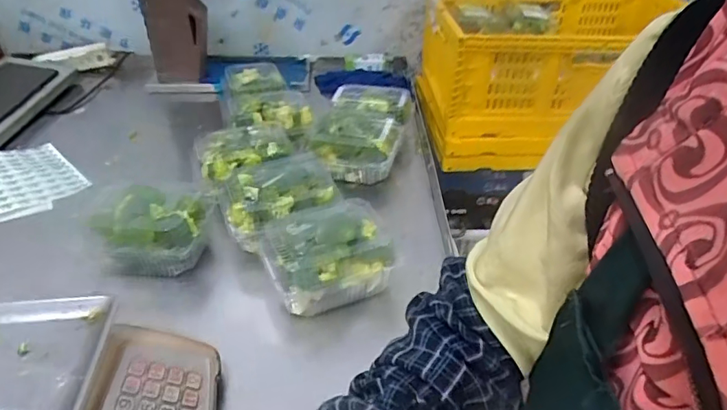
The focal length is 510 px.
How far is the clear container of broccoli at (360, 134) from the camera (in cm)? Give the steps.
Opposite edges: (308, 133), (404, 133)
Physical span ≈ 18.9 cm
Span in the image = 404 - 308 = 96 px
Distance from the camera = focal length × physical span / span in the image = 510 × 18.9 / 96 = 100.4 cm
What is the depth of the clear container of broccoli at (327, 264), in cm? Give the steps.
Opposite edges: (270, 276), (389, 236)
Physical span ≈ 17.3 cm
Span in the image = √((389 - 270)² + (276 - 236)²) = 126 px
Distance from the camera = focal length × physical span / span in the image = 510 × 17.3 / 126 = 70.0 cm
